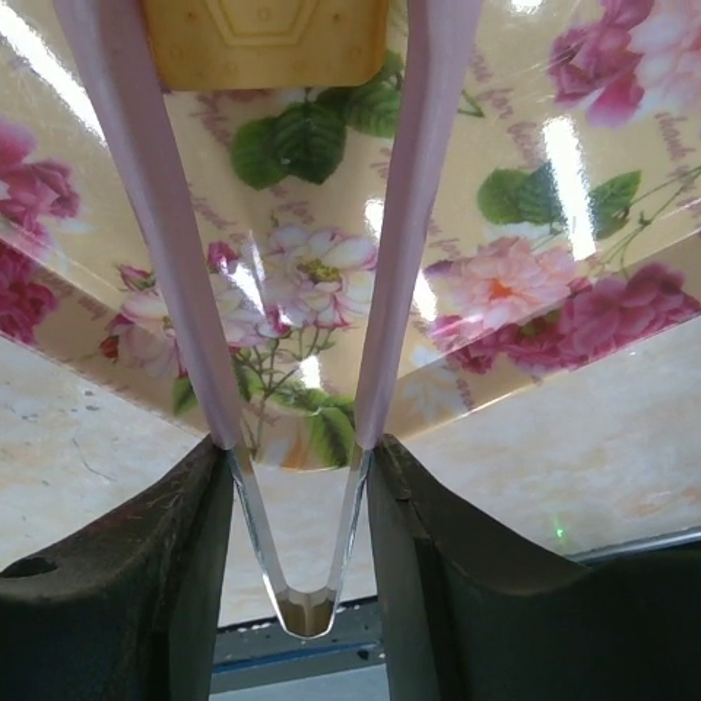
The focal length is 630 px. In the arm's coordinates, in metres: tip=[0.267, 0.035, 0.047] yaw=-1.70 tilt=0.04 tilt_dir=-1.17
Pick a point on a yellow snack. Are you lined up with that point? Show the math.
Yellow snack: at (231, 44)
Going straight down, the gripper lands at: (300, 346)
Error right in the image ~ -0.010 m
Error up in the image ~ 0.083 m
Image right, in the arm's axes = (cos(yaw), sin(yaw)) = (cos(-1.70), sin(-1.70)) = (-0.129, -0.992)
Image up, in the arm's axes = (-sin(yaw), cos(yaw)) = (0.992, -0.129)
Move = error right * image right + error up * image up = -0.010 * (-0.129, -0.992) + 0.083 * (0.992, -0.129) = (0.084, -0.001) m
Goal = tip + move = (0.267, 0.035) + (0.084, -0.001) = (0.351, 0.034) m
Distance to move = sqrt(0.084**2 + (-0.001)**2) = 0.084 m
Lined up (within 0.02 m)? 0.084 >= 0.02, so no
